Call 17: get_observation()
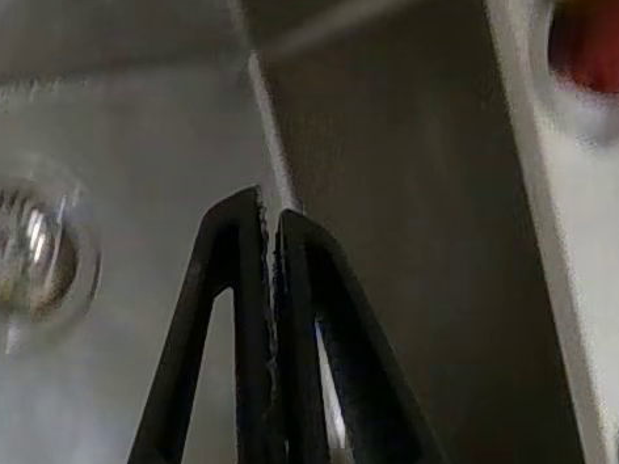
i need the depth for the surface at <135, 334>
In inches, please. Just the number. 22.6
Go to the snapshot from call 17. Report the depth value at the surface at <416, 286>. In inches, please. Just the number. 25.4
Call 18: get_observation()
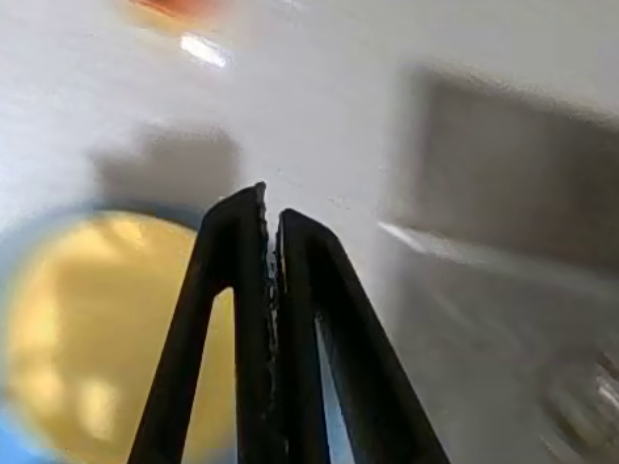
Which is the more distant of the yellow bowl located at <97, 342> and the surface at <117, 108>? surface at <117, 108>
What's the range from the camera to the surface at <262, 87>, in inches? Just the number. 19.4
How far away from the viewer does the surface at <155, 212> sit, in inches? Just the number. 17.6
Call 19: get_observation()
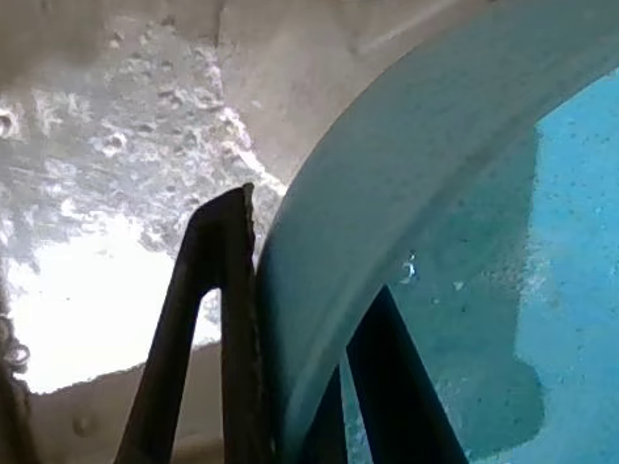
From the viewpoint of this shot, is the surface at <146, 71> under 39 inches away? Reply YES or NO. YES
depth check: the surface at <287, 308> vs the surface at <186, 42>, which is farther surface at <186, 42>
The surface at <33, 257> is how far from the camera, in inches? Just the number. 16.4
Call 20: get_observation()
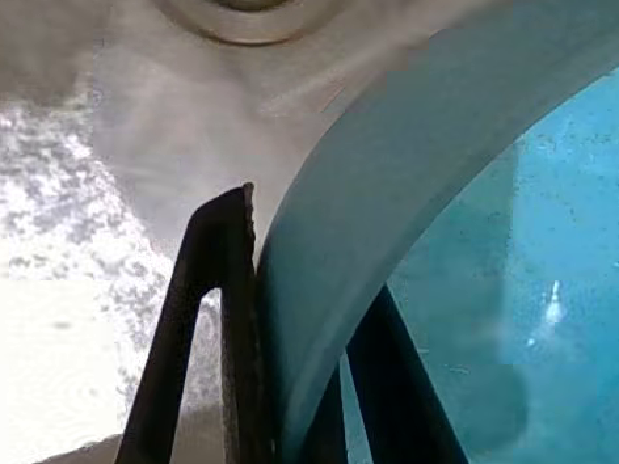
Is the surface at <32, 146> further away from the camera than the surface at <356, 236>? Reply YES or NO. YES
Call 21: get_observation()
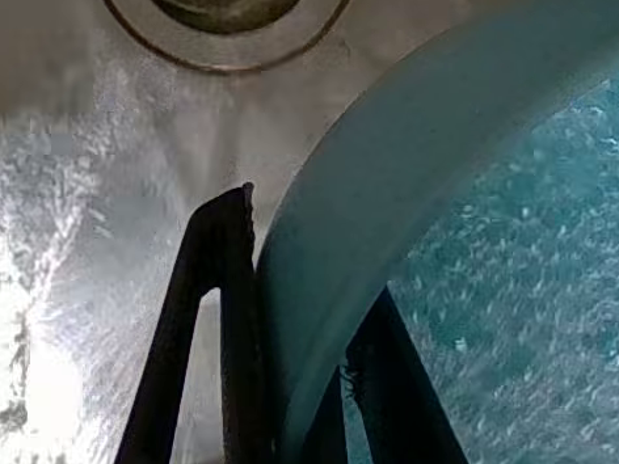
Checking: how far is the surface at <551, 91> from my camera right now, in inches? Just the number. 3.2
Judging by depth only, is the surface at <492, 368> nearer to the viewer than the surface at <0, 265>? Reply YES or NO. YES
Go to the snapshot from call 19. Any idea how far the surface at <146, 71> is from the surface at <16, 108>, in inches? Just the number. 2.7
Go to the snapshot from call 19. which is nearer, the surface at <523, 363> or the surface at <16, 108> surface at <523, 363>
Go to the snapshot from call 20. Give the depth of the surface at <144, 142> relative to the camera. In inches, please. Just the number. 14.9
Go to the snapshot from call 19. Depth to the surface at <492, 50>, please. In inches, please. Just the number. 3.7
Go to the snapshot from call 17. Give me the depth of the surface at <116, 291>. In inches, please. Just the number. 22.3
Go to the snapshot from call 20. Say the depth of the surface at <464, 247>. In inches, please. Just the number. 5.6
